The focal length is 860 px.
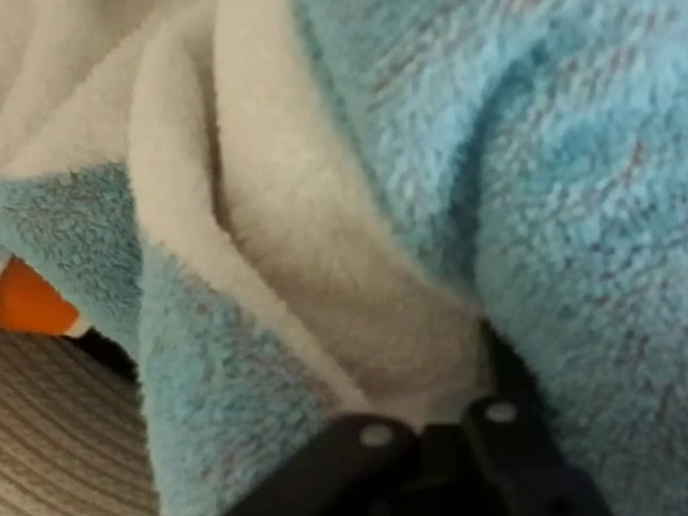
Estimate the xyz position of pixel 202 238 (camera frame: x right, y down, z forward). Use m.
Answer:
(-0.024, -0.003, 0.155)

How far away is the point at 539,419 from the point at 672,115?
4.8cm

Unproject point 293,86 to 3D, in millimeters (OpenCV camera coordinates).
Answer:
(-8, -29, 148)

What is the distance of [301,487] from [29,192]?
7.25 inches

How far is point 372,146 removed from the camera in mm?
134

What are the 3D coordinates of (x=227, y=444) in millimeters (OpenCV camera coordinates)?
(-18, 30, 140)

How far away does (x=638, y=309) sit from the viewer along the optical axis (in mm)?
123

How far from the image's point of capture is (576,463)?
0.430 ft

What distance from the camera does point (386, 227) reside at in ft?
0.46

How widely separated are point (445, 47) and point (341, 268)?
43mm

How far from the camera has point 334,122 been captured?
14.5 cm

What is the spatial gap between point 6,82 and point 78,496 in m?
0.17

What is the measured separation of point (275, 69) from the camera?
0.488 feet

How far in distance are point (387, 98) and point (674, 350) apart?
0.188ft

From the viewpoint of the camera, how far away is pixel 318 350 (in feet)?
0.48

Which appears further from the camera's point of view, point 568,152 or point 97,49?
point 97,49

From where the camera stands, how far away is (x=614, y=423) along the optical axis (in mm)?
128

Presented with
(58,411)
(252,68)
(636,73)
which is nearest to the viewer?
(636,73)

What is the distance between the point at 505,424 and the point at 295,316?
4.4 cm

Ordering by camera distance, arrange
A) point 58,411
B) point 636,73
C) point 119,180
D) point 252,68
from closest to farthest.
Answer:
point 636,73, point 252,68, point 119,180, point 58,411

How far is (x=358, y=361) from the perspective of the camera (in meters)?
0.15

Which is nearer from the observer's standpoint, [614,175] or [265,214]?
[614,175]

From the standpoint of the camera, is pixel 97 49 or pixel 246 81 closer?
pixel 246 81
